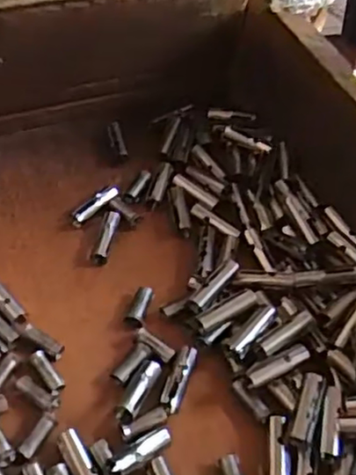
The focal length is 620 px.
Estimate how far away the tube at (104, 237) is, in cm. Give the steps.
Edge pixels: (114, 211), (96, 265)
Physical size ~ 3.7 cm
Size in pixels = sqrt((114 - 96)**2 + (265 - 211)**2) = 57 px
Depth = focal length * physical size / size in pixels = 620 * 3.7 / 57 = 40.2 cm
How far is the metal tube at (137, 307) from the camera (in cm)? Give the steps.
Edge pixels: (145, 286), (132, 327)
Physical size ~ 2.6 cm
Size in pixels = sqrt((145 - 132)**2 + (327 - 286)**2) = 43 px
Depth = focal length * physical size / size in pixels = 620 * 2.6 / 43 = 37.5 cm
